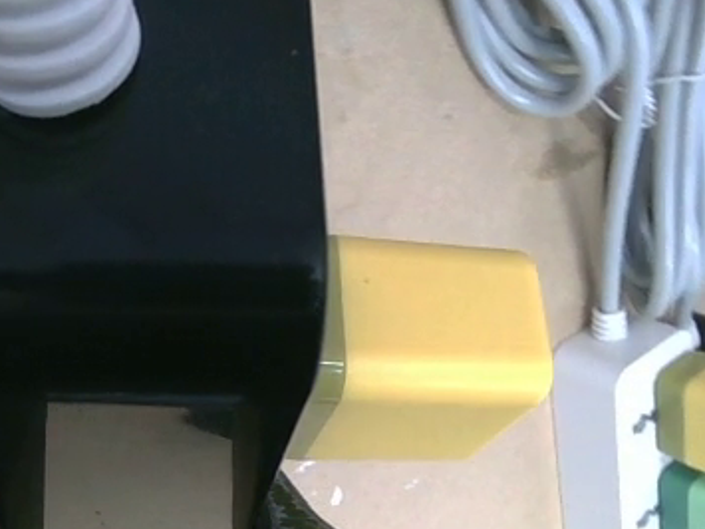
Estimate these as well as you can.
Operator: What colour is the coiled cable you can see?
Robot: The coiled cable is light grey.
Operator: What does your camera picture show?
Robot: It shows a black part and a yellow block-shaped object over a tan surface, next to a white power strip with a bundled cable.
Operator: Going by depth from the camera, is the point at column 106, row 215 the nearer one relative to the yellow plug at column 427, row 349?
Robot: Yes.
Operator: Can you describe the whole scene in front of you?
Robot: A large black part with a ridged, pale grey piece on it fills the left side of the view, with a yellow block-shaped object sticking out beside it. On the right, a bundled grey cable leads into a white power strip, with yellow and green pieces at the edge of the view. Everything is seen above a light tan surface.
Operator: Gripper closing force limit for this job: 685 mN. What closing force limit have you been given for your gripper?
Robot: 685 mN.
